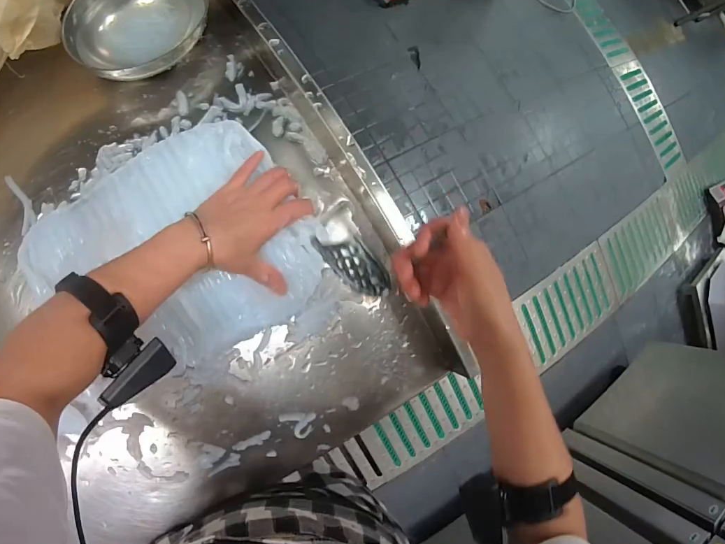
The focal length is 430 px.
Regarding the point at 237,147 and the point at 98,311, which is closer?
the point at 98,311

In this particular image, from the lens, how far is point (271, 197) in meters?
0.415

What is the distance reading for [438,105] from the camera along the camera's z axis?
134.3 cm

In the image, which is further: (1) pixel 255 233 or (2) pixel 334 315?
(2) pixel 334 315

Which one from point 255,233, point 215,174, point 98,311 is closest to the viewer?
point 98,311

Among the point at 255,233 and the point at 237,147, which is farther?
the point at 237,147

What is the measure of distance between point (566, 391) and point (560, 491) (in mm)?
1159

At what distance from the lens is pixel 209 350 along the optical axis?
0.433 metres

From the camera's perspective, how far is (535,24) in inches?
60.91

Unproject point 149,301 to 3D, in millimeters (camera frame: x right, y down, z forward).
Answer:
(-162, 20, 301)

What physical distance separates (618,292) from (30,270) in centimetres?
181.3

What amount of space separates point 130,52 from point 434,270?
413mm

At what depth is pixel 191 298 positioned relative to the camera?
1.400 ft

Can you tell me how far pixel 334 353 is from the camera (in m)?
0.473

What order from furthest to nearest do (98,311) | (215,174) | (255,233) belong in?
1. (215,174)
2. (255,233)
3. (98,311)

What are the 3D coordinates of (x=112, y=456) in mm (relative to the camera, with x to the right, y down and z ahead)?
(-283, 208, 399)

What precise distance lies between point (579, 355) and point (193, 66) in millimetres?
1509

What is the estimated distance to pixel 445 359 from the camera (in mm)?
506

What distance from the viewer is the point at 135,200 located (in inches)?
16.45

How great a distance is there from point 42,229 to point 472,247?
0.446 m

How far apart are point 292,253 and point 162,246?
0.139m

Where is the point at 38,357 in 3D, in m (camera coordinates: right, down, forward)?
(-0.191, 0.046, 0.199)

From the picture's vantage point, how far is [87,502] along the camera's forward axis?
380 mm
